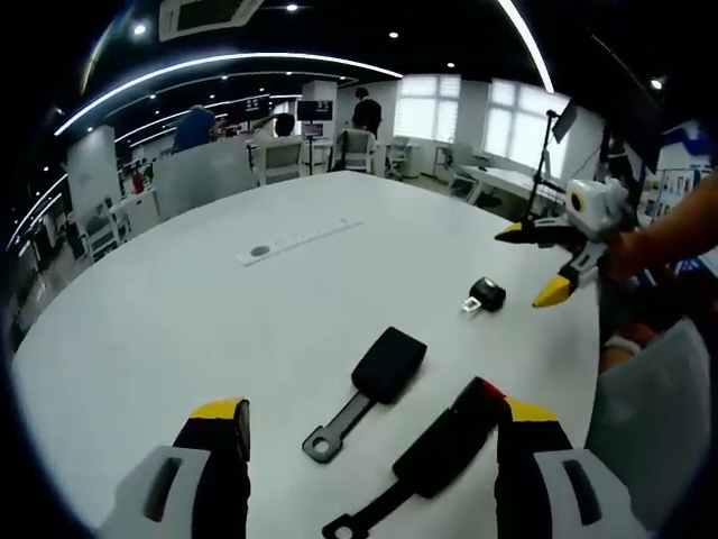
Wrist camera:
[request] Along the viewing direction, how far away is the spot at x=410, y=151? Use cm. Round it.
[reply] 353 centimetres.
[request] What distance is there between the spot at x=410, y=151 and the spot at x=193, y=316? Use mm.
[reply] 4111 millimetres.
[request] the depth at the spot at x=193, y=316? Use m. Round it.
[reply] 0.29 metres.
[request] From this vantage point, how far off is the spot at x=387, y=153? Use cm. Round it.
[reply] 341 centimetres.
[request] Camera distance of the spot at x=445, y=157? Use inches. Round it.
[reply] 134 inches.
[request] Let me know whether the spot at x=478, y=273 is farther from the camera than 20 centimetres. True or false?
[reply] True.
